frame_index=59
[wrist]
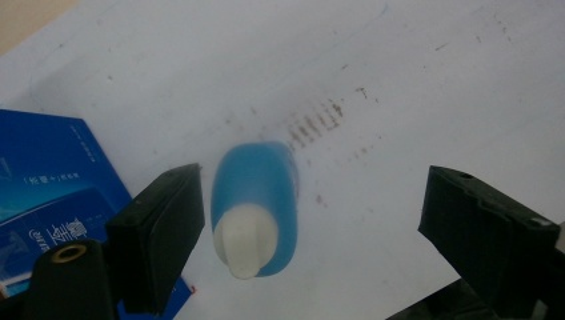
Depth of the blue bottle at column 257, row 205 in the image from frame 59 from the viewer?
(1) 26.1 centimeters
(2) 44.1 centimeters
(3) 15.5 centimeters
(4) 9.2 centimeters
3
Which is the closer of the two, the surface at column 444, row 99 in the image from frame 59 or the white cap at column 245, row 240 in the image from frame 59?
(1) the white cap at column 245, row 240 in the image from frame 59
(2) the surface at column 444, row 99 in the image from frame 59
1
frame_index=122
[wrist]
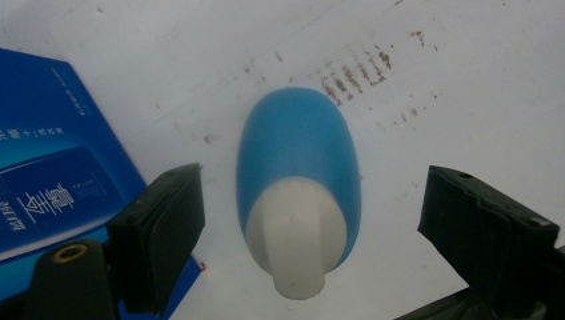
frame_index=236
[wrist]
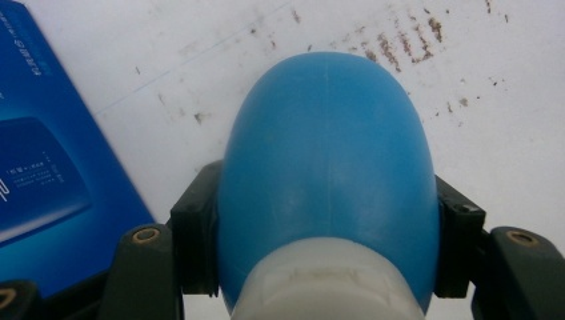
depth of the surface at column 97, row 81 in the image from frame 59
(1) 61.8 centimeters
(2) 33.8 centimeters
2
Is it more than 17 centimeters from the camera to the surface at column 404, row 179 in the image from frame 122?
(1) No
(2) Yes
2
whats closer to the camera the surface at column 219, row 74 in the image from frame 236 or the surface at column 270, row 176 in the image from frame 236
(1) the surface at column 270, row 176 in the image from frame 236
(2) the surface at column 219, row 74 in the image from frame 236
1
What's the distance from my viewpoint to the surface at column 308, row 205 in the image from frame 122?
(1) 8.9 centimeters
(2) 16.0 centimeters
1
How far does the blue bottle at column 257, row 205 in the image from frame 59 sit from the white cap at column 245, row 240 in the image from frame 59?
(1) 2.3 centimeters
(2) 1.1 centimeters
1
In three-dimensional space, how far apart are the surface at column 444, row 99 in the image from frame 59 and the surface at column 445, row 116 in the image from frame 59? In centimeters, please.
1.9 centimeters.
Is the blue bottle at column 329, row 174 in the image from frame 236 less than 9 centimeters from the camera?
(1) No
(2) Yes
2
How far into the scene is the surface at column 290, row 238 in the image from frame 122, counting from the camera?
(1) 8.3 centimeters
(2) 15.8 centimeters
1
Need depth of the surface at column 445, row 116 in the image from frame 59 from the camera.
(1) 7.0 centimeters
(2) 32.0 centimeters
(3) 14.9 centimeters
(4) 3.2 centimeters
2
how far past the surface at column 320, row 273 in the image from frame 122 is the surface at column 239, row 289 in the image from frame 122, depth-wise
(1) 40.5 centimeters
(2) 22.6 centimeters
2
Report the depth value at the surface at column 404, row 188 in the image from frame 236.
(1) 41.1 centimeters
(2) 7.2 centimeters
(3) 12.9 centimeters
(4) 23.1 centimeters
2
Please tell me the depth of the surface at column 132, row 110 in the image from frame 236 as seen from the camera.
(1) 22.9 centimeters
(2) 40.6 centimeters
1
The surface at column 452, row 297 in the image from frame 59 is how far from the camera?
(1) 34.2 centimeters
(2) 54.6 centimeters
1
